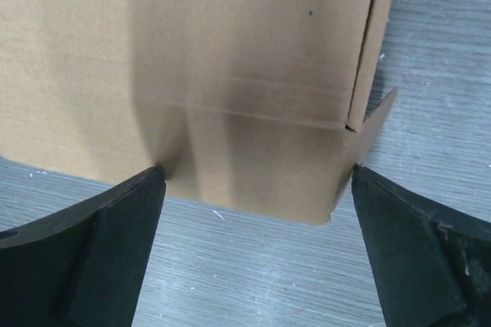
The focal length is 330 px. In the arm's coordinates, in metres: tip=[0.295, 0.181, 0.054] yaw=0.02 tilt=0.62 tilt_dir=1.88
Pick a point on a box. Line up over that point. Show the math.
Box: pixel (208, 54)
Going straight down, the gripper lands at: (254, 171)
Offset right in the picture ≈ -0.011 m
Offset up in the picture ≈ 0.053 m
Picture right, in the arm's axes = (cos(yaw), sin(yaw)) = (cos(0.02), sin(0.02)) = (1.000, 0.020)
Picture up, in the arm's axes = (-sin(yaw), cos(yaw)) = (-0.020, 1.000)
Move = offset right × picture right + offset up × picture up = -0.011 × (1.000, 0.020) + 0.053 × (-0.020, 1.000) = (-0.012, 0.053) m
New position = tip + move = (0.295, 0.181) + (-0.012, 0.053) = (0.283, 0.234) m
Length of the move = √((-0.012)² + 0.053²) = 0.054 m
Lined up to begin with (within 0.02 m)? 0.054 ≥ 0.02, so no
